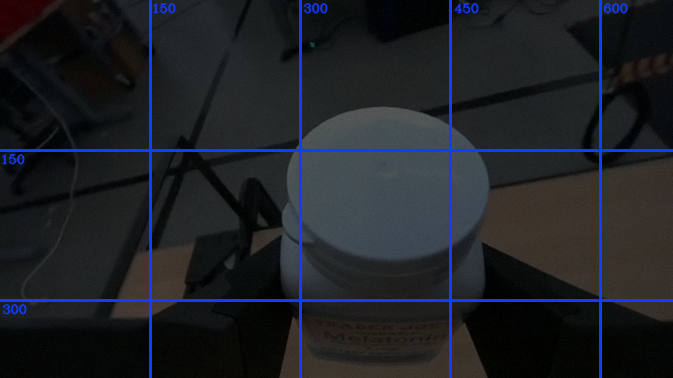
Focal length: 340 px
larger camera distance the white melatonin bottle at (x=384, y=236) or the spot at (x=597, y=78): the spot at (x=597, y=78)
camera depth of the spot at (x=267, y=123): 2.01 m
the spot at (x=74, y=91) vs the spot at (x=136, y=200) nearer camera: the spot at (x=136, y=200)
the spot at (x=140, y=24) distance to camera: 3.65 m
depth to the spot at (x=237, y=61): 2.60 m
